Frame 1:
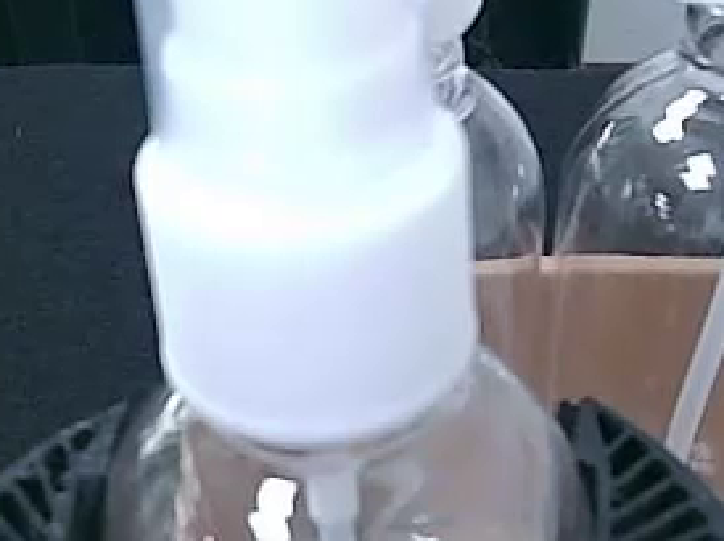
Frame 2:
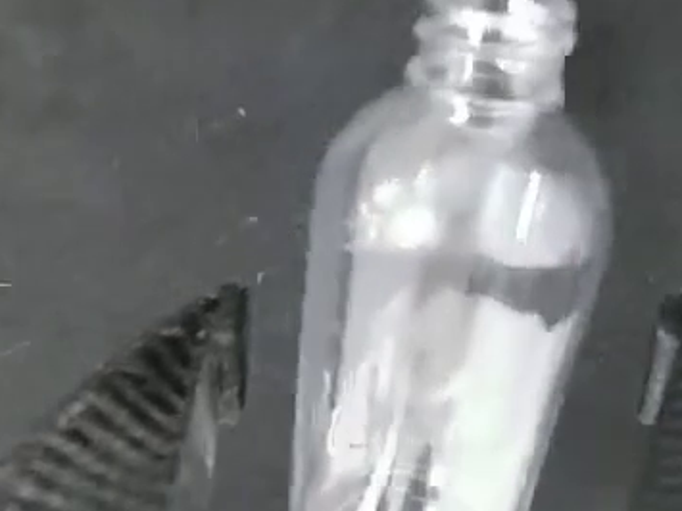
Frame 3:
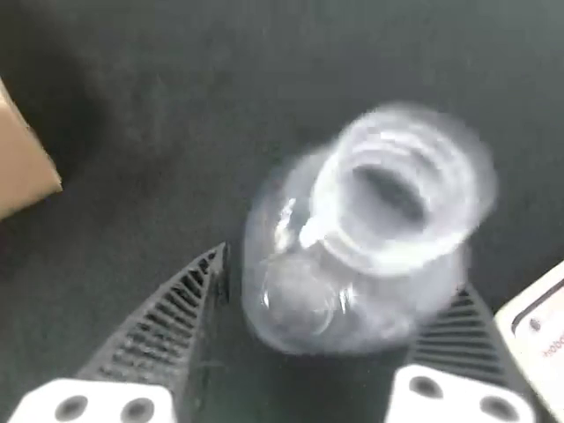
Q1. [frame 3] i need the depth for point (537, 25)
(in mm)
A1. About 233 mm.

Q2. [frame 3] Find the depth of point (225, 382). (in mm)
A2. Maybe 138 mm.

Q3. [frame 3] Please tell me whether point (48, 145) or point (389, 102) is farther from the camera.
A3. The more distant is point (389, 102).

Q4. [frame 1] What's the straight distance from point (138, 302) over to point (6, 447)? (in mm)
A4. Approximately 42 mm.

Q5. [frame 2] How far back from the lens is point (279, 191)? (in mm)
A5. Its depth is about 146 mm.

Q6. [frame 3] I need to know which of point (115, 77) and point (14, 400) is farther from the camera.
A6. Point (115, 77), it's more distant.

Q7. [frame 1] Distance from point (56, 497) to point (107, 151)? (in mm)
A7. That's roughly 182 mm.

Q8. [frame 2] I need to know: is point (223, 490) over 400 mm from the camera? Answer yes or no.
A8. No

